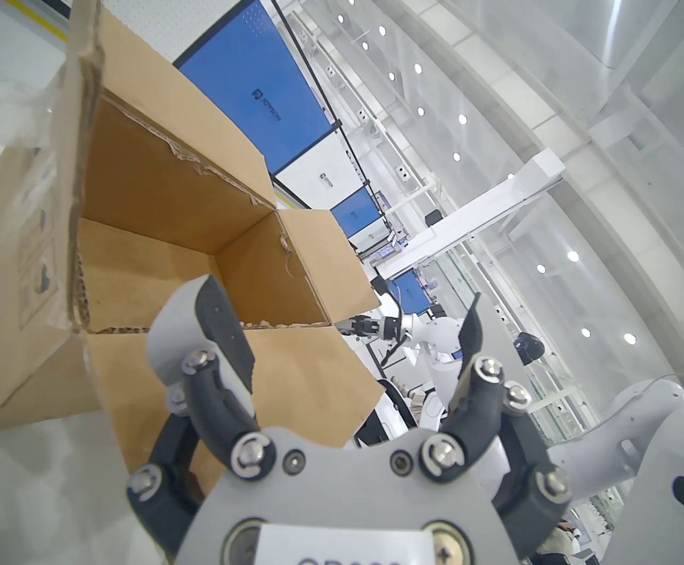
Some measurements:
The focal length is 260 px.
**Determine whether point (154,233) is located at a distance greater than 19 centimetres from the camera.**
Yes.

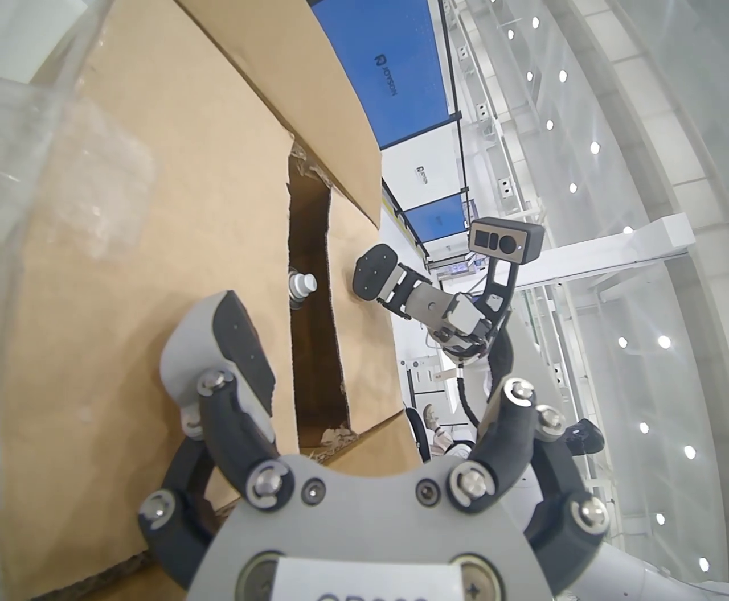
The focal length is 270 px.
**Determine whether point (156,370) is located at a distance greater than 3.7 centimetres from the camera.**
Yes.

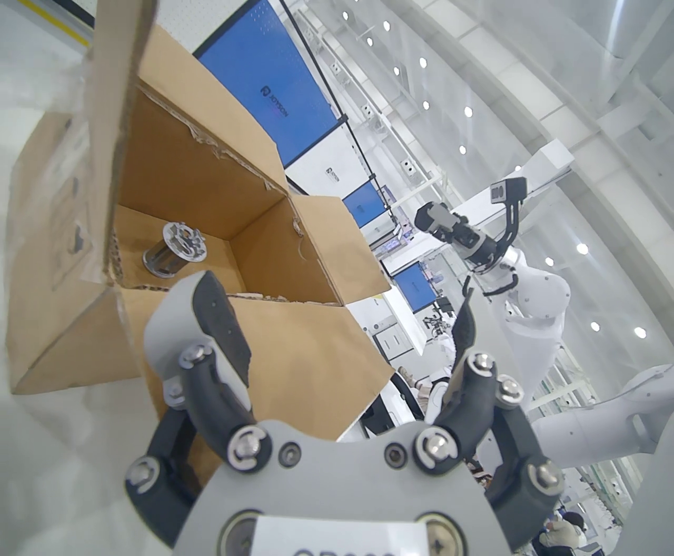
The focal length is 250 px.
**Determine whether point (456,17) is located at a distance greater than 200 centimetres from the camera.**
Yes.

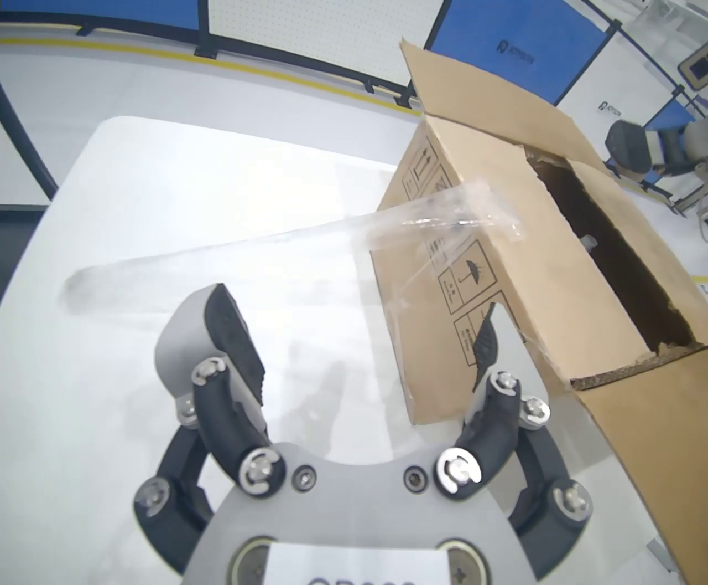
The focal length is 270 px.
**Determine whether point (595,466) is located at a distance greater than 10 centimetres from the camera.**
Yes.

